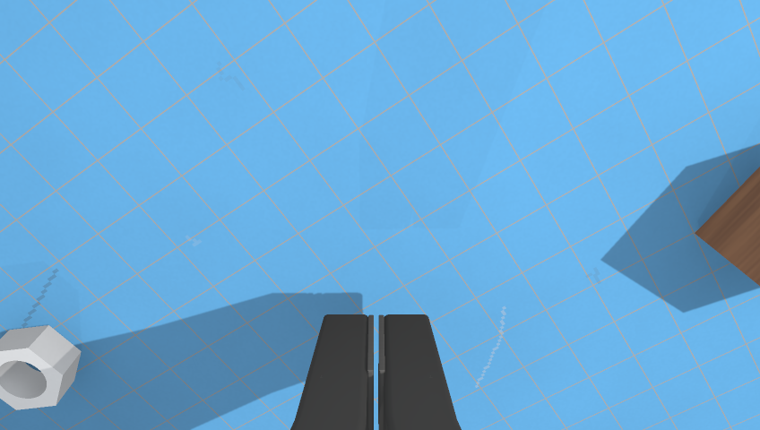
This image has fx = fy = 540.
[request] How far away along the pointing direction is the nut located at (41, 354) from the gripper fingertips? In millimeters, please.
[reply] 7
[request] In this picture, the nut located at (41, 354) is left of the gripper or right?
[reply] left
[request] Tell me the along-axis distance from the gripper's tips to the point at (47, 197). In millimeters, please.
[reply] 15
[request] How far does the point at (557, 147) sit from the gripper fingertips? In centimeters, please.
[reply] 5
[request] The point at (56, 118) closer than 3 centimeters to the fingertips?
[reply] no
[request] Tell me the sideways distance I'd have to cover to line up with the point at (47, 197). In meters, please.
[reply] 0.07 to the left
